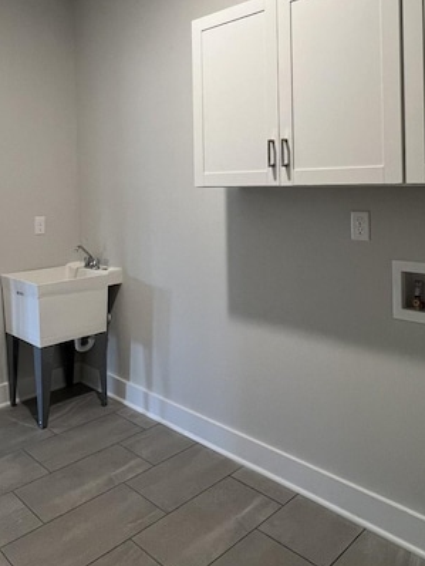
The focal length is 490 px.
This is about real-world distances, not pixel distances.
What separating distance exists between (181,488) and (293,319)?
937 millimetres

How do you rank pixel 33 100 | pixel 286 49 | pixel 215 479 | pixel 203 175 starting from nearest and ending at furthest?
1. pixel 286 49
2. pixel 203 175
3. pixel 215 479
4. pixel 33 100

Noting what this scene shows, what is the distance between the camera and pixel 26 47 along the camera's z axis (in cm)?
295

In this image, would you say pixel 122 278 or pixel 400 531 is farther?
pixel 122 278

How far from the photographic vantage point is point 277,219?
2.35 m

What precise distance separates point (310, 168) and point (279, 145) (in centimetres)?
16

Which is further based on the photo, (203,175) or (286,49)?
(203,175)

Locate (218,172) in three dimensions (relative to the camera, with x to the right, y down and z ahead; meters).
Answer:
(0.02, -0.50, 2.12)

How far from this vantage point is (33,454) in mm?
2702

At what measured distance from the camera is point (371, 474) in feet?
7.47

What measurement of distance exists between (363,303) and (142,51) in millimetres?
1884

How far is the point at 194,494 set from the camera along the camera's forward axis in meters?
2.46

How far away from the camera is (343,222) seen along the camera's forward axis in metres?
2.14

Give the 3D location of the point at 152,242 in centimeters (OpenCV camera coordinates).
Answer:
(-37, -27, 297)

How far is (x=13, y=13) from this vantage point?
2.84 meters

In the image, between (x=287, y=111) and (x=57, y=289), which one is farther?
(x=57, y=289)

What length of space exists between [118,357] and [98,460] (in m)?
0.80

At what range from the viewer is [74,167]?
3407 mm

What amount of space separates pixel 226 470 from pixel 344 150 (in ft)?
5.54

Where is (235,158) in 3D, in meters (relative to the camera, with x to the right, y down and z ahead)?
(0.09, -0.54, 2.05)

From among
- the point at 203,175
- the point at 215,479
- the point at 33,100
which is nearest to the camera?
the point at 203,175

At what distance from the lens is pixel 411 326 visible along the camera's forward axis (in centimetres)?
205

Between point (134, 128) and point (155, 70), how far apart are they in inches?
15.4
